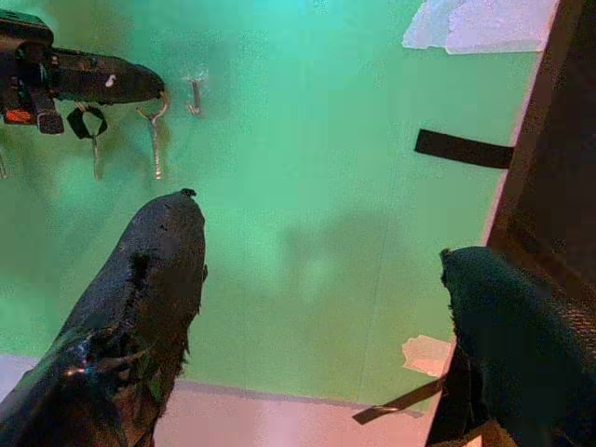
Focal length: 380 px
Query: Is the spot at pixel (254, 39) nearer to the camera than the spot at pixel (44, 297), or the other way round?
1: the spot at pixel (254, 39) 2: the spot at pixel (44, 297)
Result: 1
Query: Is the spot at pixel (512, 79) nearer to the camera than the spot at pixel (150, 248), or the other way round?
1: the spot at pixel (150, 248) 2: the spot at pixel (512, 79)
Result: 1
Query: Is the spot at pixel (548, 409) nearer to the camera than the spot at pixel (282, 43), or the other way round?
1: the spot at pixel (548, 409) 2: the spot at pixel (282, 43)
Result: 1
